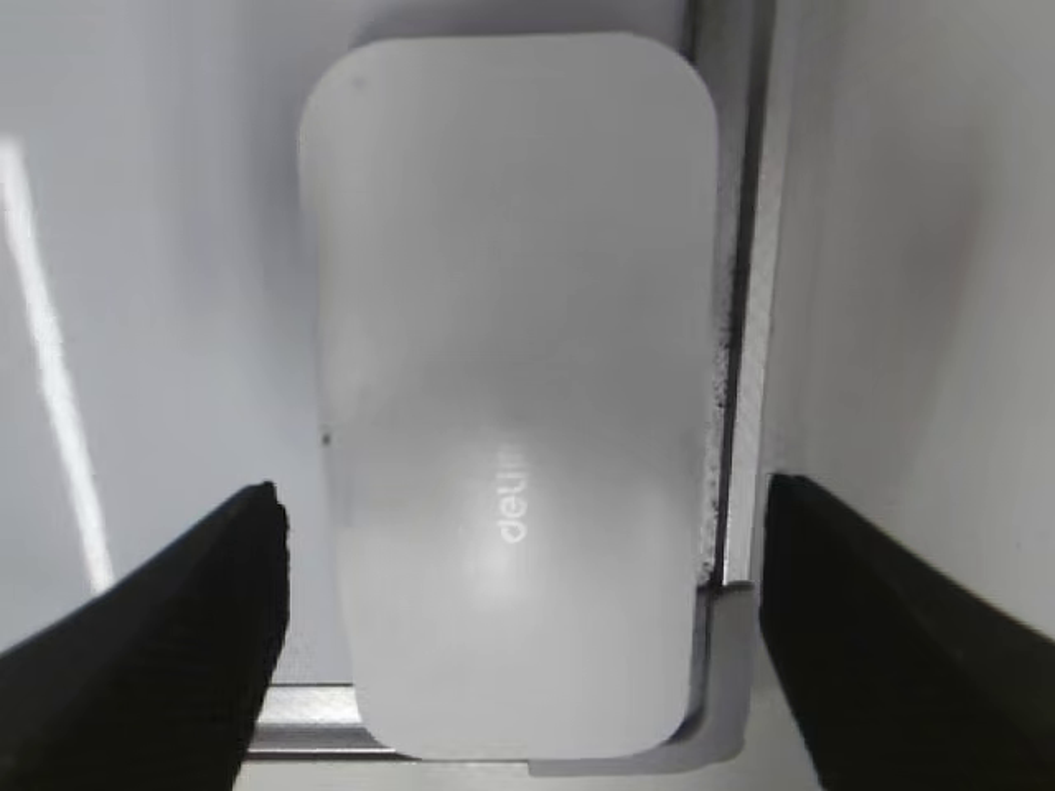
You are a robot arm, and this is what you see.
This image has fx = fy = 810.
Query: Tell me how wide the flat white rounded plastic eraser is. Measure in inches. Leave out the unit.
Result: 2.5
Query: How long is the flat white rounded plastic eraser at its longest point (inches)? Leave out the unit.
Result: 5.1
